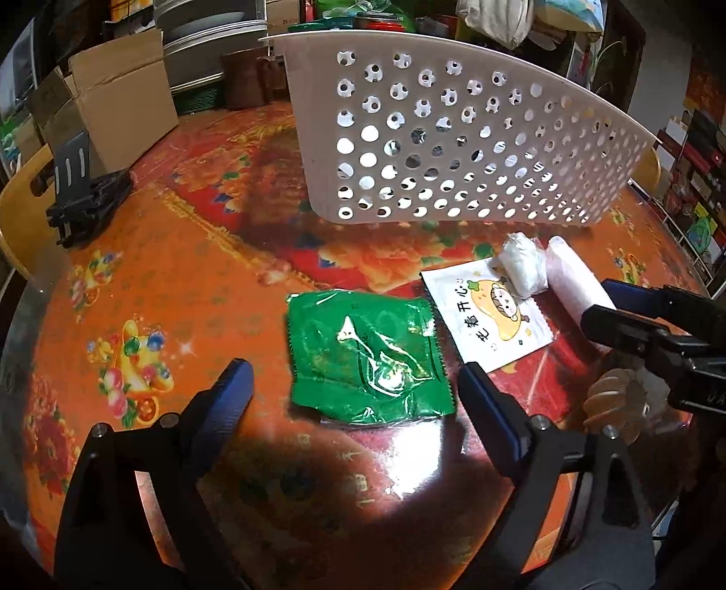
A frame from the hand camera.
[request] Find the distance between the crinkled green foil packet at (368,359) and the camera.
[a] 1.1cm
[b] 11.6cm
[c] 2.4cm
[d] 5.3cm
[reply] b
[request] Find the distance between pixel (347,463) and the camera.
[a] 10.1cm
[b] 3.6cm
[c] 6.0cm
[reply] a
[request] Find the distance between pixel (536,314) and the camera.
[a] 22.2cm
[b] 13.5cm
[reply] b
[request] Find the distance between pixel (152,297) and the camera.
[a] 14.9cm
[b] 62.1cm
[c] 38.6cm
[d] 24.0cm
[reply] a
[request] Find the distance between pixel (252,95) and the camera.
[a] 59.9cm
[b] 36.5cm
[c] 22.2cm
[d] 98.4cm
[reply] b
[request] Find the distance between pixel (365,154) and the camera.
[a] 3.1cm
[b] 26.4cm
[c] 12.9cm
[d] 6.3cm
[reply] c
